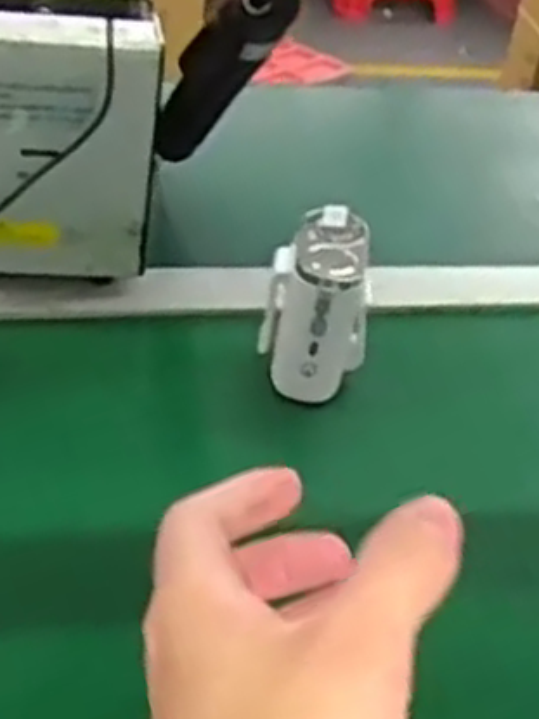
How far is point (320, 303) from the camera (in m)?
0.594
